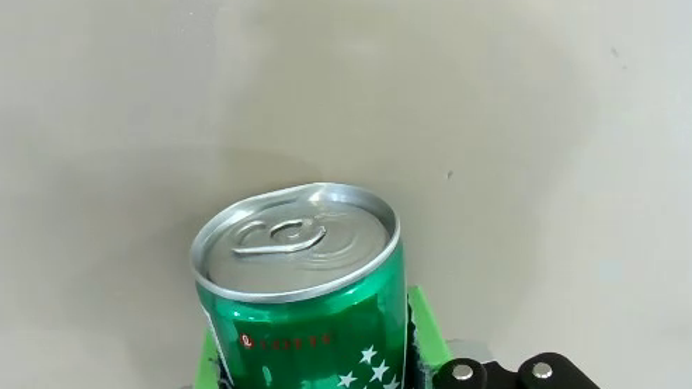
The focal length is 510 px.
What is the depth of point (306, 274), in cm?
10.9
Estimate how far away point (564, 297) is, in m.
0.168
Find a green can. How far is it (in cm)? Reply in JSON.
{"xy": [299, 266], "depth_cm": 11.2}
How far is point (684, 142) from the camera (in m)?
0.142
